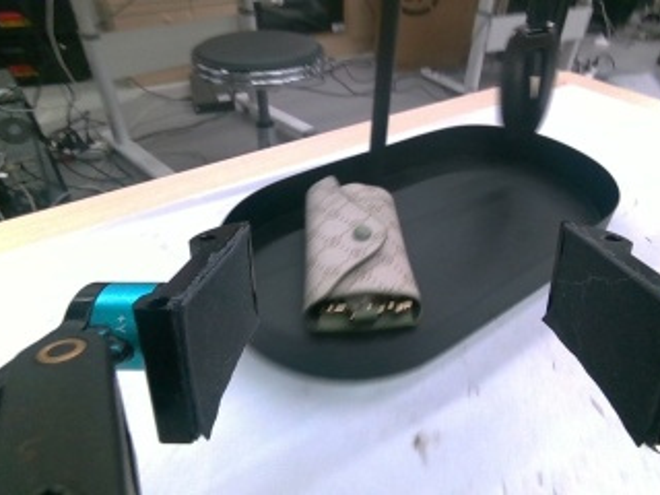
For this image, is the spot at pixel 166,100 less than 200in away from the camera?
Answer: yes
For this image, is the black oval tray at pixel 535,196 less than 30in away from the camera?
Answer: yes
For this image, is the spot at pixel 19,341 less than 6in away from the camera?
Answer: no
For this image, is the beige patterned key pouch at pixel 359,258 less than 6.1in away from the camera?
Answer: no
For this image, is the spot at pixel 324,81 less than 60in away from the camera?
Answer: no
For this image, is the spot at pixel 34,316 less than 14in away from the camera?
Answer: yes
